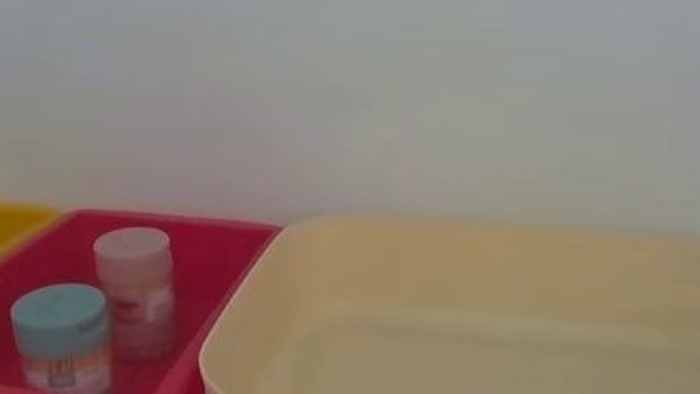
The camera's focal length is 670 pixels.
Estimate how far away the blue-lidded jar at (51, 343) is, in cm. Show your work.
Actual span: about 4.6 cm
Endpoints: (17, 346), (108, 340)
Span in pixels = sqrt((108 - 17)^2 + (346 - 340)^2) = 91 px
Distance = focal length * actual span / span in pixels = 670 * 4.6 / 91 = 33.9 cm
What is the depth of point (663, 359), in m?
0.46
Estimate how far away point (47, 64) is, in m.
0.54
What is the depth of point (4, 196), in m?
0.59
